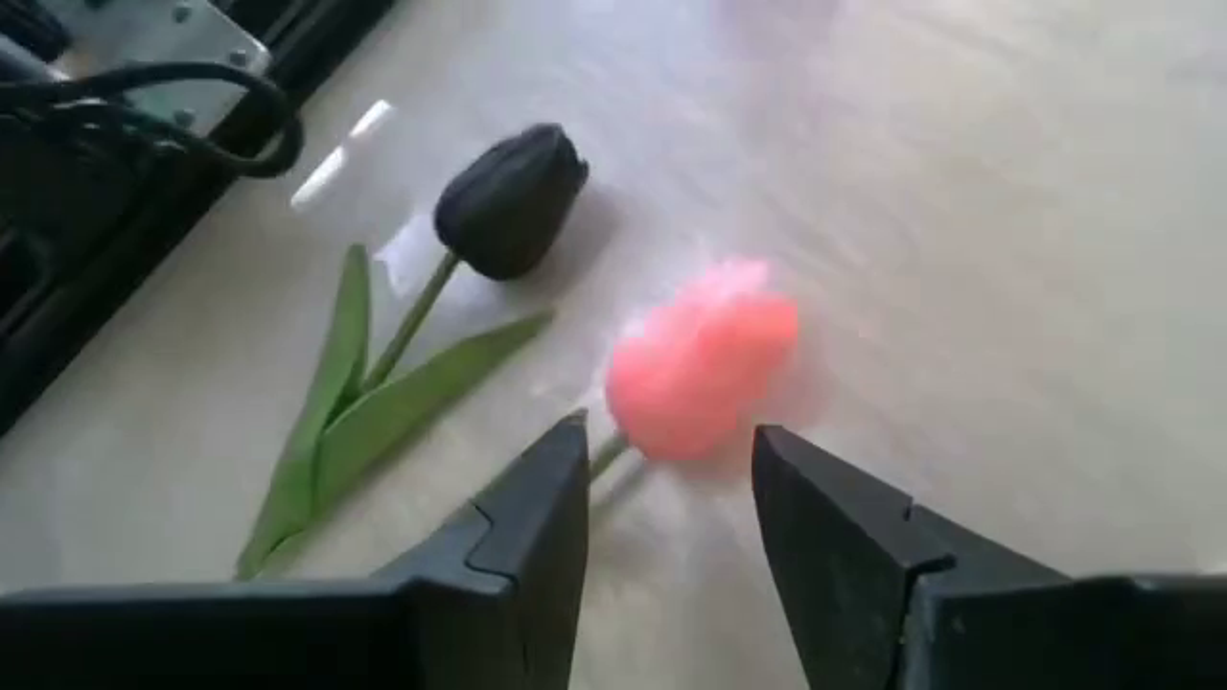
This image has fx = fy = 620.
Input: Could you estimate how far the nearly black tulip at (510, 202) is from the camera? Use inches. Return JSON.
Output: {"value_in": 6.3}
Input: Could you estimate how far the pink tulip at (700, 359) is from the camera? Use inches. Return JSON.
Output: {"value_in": 5.3}
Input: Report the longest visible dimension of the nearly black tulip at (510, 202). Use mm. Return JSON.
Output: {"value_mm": 42}
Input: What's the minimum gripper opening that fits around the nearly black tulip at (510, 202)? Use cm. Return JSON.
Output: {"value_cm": 2.9}
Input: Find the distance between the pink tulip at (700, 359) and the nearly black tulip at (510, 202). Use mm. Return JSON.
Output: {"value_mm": 66}
